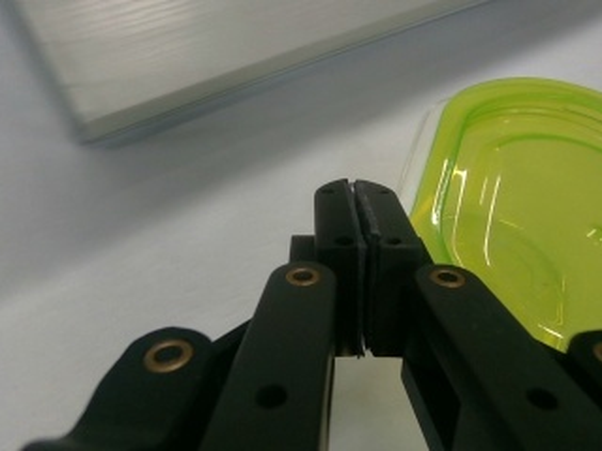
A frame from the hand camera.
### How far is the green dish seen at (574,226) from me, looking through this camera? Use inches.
Close to 6.7 in.

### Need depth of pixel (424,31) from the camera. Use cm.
The depth is 22.2 cm.

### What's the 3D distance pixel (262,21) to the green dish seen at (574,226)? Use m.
Around 0.167 m, point to point.

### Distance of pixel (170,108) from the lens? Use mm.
169 mm or so.

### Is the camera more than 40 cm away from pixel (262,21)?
Nope.

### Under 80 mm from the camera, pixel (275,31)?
Nope.

